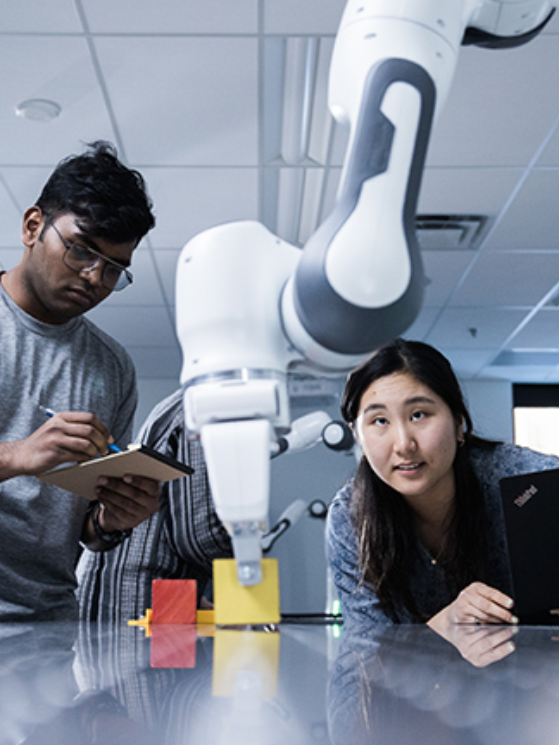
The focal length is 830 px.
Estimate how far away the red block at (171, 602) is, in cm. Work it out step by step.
Opposite edges: (151, 602), (197, 602)
Actual span: about 5.9 cm
Span in the image = 197 - 151 = 46 px
Distance from the camera = focal length * actual span / span in the image = 830 * 5.9 / 46 = 106.5 cm
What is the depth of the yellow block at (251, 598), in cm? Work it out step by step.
Opposite edges: (231, 559), (231, 626)
Actual span: about 8.2 cm
Span in the image = 626 - 559 = 67 px
Distance from the camera = focal length * actual span / span in the image = 830 * 8.2 / 67 = 101.6 cm
